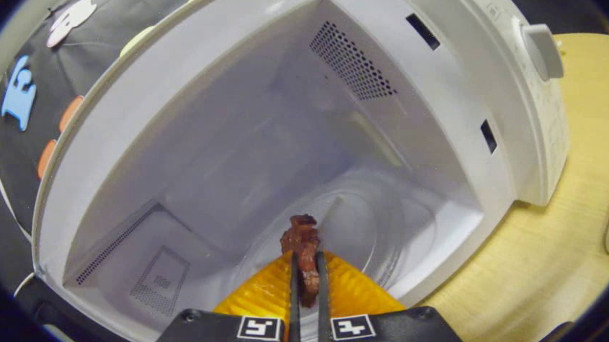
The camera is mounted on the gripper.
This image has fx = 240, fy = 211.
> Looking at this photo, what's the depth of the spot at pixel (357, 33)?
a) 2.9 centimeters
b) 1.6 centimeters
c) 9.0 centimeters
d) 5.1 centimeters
c
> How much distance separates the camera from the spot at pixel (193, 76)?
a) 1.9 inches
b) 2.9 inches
b
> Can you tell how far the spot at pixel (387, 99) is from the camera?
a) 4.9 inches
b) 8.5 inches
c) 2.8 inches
a
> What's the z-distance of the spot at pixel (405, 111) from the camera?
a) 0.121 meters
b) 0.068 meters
a
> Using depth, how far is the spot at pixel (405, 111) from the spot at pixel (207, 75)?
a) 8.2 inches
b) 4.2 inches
b
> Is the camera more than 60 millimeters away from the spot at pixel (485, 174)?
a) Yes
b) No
a
